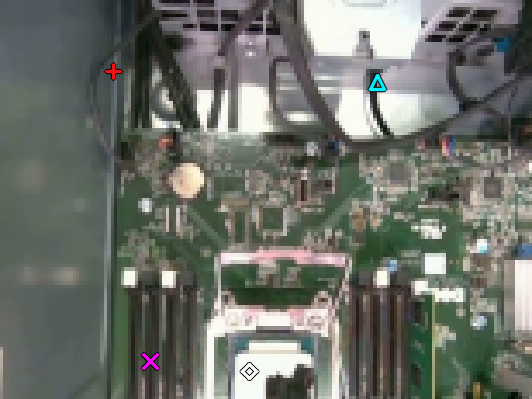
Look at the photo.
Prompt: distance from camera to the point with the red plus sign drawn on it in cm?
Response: 23.2 cm

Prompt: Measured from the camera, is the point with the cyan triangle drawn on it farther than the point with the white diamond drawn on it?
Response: yep

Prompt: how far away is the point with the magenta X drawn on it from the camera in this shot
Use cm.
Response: 22.4 cm

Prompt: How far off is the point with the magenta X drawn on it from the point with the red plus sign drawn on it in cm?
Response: 16.3 cm

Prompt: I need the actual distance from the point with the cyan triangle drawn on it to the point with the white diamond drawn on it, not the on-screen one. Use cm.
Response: 18.7 cm

